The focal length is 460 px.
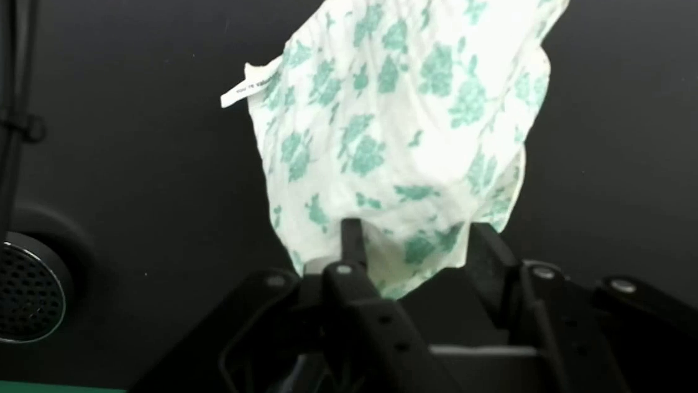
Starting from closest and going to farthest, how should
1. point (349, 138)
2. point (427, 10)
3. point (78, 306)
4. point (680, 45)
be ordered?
point (427, 10) → point (349, 138) → point (680, 45) → point (78, 306)

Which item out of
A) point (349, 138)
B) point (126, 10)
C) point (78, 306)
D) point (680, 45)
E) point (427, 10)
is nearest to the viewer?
point (427, 10)

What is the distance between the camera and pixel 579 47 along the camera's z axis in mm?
323

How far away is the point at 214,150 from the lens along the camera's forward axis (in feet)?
1.101

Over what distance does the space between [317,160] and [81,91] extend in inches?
9.30

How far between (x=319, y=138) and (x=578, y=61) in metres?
0.244

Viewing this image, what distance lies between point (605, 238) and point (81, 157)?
0.418 m

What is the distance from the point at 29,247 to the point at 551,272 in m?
0.352

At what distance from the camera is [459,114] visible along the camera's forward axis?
14.0 cm

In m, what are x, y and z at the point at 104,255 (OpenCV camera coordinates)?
(-0.198, 0.048, 0.364)

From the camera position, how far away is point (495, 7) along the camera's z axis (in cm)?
13.1

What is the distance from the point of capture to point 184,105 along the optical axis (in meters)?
0.322

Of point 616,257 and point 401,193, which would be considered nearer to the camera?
point 401,193

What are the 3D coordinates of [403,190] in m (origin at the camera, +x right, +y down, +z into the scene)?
(0.018, -0.002, 0.151)

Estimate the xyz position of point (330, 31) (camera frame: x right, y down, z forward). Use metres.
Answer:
(-0.007, -0.062, 0.172)

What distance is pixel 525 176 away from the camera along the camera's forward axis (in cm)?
35.8

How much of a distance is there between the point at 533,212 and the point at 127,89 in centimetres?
32.1

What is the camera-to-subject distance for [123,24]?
300 millimetres

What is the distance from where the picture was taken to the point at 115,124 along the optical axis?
1.065ft

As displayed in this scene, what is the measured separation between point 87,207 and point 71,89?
90 mm

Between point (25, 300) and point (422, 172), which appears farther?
point (25, 300)

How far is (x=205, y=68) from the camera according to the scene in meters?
0.314

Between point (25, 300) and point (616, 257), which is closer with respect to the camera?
point (25, 300)
